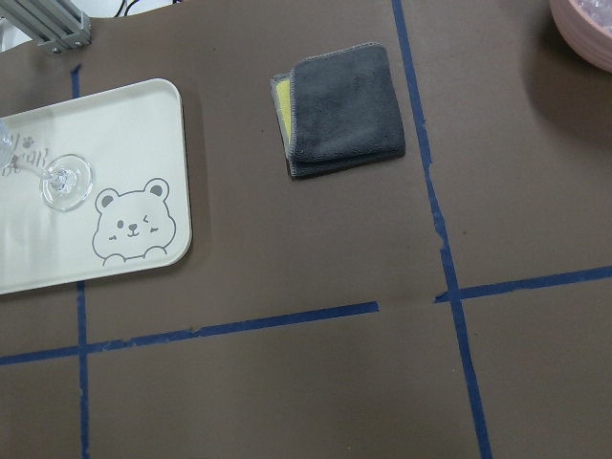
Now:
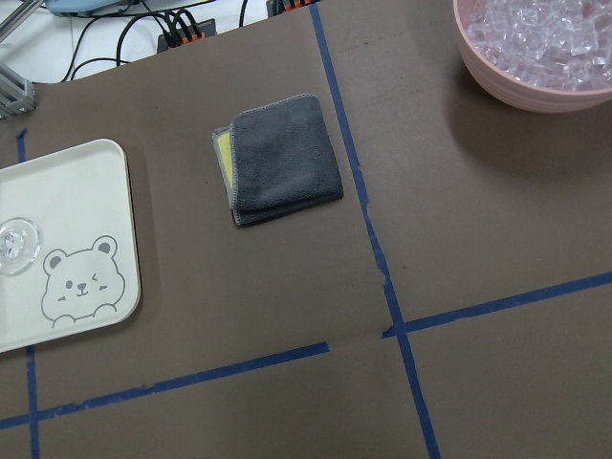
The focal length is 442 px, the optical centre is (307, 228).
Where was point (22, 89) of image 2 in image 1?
[79, 21]
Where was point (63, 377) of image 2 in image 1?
[112, 313]
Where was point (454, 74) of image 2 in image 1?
[537, 30]
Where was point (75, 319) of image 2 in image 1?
[125, 259]
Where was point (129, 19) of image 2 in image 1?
out of view
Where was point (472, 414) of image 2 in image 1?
[523, 386]
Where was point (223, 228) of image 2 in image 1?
[277, 178]
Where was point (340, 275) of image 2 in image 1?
[396, 236]
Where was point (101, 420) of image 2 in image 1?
[148, 358]
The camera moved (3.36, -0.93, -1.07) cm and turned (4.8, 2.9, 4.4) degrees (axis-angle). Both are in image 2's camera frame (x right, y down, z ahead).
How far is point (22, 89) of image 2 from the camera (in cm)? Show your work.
Same point in image 1: (79, 21)
Lens distortion: small
With the camera's turn undone = (79, 21) rotated by (-4.8, -2.9, -4.4) degrees = (44, 78)
Parallax in x = 44 − 22 = 22 px
Pixels from centre = 44 − 307 = -263 px
Depth = (focal length × move right − pixels from centre × move ahead) ÷ parallax = (442 × 3.36 − (-263) × (-1.07)) ÷ 22 = (1485.12 − 281.41) ÷ 22 = 1203.71 ÷ 22 = 54.7 cm
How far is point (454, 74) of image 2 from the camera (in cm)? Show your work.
Same point in image 1: (537, 30)
Lens distortion: small
With the camera's turn undone = (537, 30) rotated by (-4.8, -2.9, -4.4) degrees = (489, 62)
Parallax in x = 489 − 454 = 35 px
Pixels from centre = 489 − 307 = 182 px
Depth = (focal length × move right − pixels from centre × move ahead) ÷ parallax = (442 × 3.36 − 182 × (-1.07)) ÷ 35 = (1485.12 − (-194.74)) ÷ 35 = 1679.86 ÷ 35 = 48.0 cm
